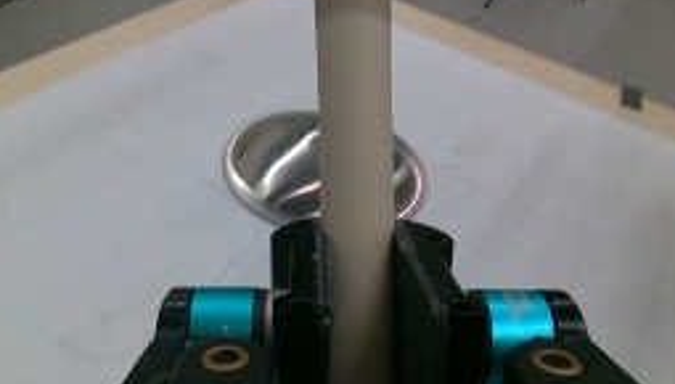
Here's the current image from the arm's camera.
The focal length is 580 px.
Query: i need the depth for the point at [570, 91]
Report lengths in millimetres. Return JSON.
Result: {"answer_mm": 617}
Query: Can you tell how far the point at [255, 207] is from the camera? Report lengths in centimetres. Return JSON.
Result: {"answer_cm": 38}
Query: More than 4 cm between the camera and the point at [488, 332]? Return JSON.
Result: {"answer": true}
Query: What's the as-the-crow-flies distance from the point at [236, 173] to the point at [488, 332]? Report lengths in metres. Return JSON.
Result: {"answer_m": 0.34}
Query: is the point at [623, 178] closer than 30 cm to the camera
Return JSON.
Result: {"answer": false}
